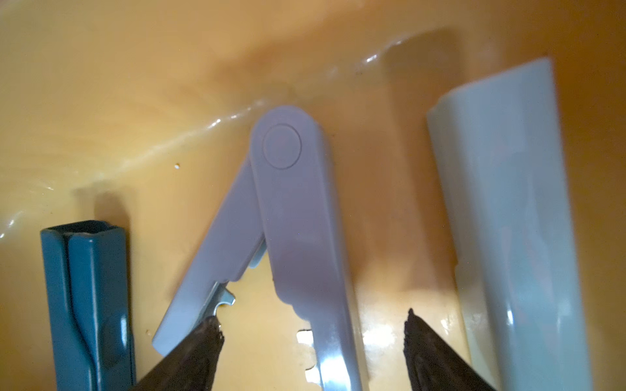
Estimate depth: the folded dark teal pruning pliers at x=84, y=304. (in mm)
125 mm.
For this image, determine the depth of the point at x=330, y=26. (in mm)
80 mm.
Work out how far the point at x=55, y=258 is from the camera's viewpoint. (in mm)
122 mm.
